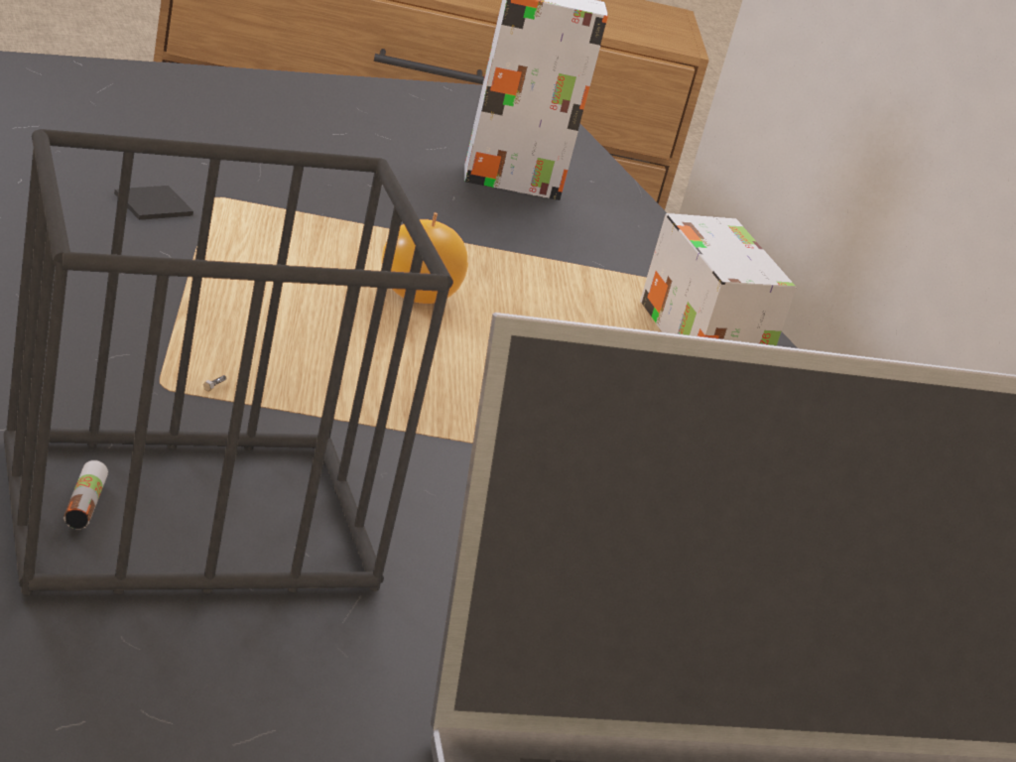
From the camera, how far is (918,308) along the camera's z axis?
1.547 meters

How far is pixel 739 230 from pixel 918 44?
339mm

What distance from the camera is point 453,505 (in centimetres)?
106.0

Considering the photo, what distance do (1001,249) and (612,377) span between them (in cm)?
71.1

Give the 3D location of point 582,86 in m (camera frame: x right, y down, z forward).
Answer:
(0.064, -0.250, 1.460)

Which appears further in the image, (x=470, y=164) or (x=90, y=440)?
(x=470, y=164)

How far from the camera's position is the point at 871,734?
3.023ft

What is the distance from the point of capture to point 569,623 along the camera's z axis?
868 millimetres

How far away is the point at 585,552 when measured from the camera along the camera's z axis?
0.862 meters

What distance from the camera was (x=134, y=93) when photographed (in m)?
1.505

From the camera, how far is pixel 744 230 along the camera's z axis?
1.335m

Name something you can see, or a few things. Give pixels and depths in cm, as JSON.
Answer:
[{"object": "battery", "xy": [85, 495], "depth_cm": 96.0}, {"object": "box", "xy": [535, 94], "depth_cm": 146.2}]

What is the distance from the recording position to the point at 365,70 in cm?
230.6

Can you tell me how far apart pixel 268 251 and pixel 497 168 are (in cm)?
27.5

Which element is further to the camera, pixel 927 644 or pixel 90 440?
pixel 90 440

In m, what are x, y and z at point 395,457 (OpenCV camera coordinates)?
(-0.072, 0.049, 1.092)

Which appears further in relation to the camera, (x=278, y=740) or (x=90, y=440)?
(x=90, y=440)

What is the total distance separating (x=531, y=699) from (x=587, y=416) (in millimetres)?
149
